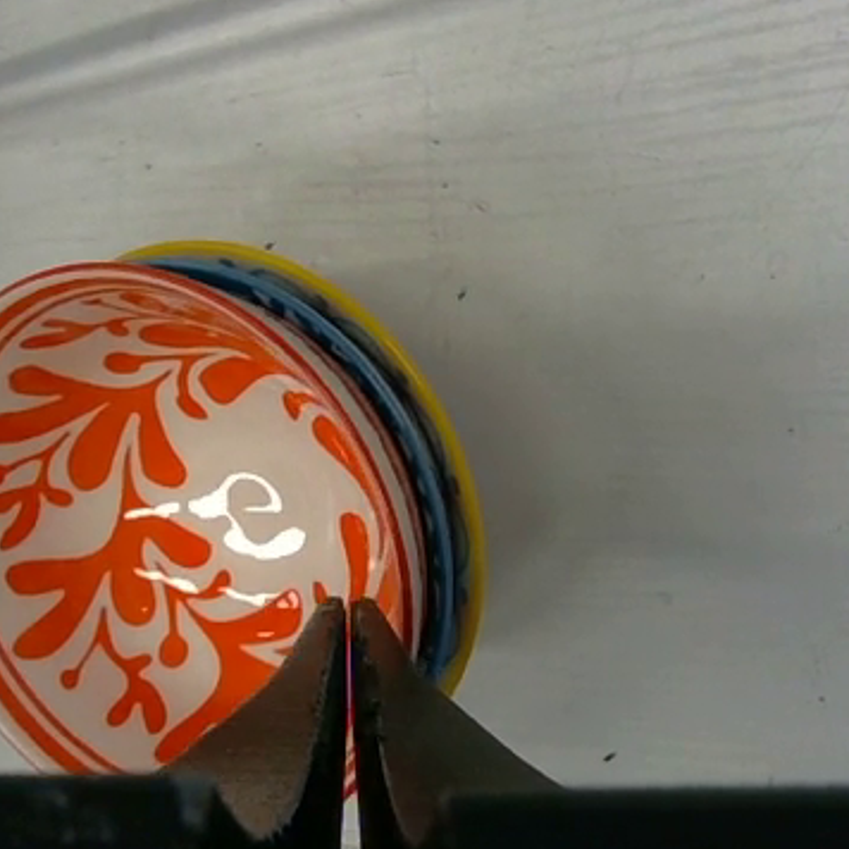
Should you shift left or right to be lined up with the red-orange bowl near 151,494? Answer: left
